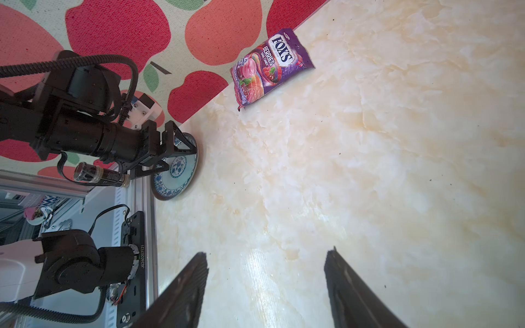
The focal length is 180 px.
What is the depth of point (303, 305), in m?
0.231
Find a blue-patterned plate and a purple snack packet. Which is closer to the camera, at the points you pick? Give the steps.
Blue-patterned plate: pixel (170, 181), depth ≈ 42.1 cm
Purple snack packet: pixel (279, 58), depth ≈ 35.2 cm
Compare the depths: 35.2 < 42.1
Closer to the camera: purple snack packet
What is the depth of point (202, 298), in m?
0.091
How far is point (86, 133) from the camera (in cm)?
26.4
